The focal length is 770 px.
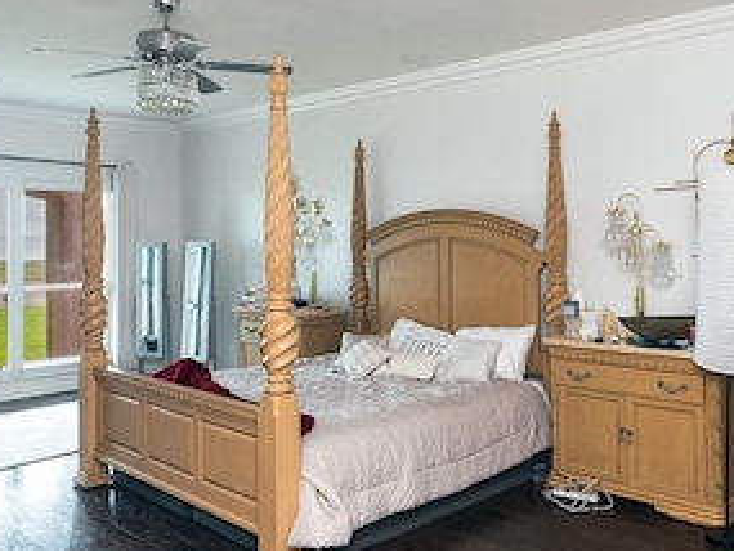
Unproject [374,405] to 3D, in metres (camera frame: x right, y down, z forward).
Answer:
(0.05, 0.72, 4.35)

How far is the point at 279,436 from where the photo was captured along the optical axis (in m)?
3.51

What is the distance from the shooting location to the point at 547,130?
522 cm

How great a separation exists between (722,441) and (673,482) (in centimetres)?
36

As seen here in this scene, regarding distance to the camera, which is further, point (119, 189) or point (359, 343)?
point (119, 189)

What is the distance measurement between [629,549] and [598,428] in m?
0.81

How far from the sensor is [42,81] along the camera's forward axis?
612 cm

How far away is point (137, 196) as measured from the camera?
8.27 metres

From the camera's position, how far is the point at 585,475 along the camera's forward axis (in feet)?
15.1

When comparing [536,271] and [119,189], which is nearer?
[536,271]

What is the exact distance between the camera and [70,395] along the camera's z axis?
7.74 metres

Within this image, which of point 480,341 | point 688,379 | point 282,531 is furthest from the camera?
point 480,341

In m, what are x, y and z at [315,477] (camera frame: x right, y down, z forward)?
(-0.23, 0.91, 3.58)

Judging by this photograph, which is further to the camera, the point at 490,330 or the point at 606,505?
the point at 490,330

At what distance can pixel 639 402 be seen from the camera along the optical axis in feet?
14.3

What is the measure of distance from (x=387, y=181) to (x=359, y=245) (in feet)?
1.92

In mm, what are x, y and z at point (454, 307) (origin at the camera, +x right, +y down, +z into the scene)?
(646, 225, 5674)

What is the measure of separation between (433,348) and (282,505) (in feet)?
6.59

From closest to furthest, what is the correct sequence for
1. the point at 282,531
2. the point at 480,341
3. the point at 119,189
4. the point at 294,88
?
the point at 282,531
the point at 480,341
the point at 294,88
the point at 119,189

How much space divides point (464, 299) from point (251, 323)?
75.8 inches

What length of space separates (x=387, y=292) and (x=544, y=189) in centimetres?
156

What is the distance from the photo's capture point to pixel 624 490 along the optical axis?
4.44 meters

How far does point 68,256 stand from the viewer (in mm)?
7961
